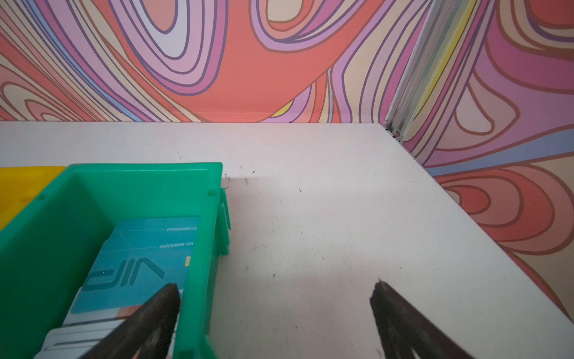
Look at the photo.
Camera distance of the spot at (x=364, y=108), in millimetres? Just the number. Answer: 436
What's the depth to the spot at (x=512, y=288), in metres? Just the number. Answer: 0.186
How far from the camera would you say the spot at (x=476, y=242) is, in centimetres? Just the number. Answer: 22.0
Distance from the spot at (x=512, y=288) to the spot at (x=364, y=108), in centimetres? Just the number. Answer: 34.7
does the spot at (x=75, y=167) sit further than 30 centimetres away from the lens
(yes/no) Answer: no
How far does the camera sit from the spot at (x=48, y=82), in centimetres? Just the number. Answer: 36.5
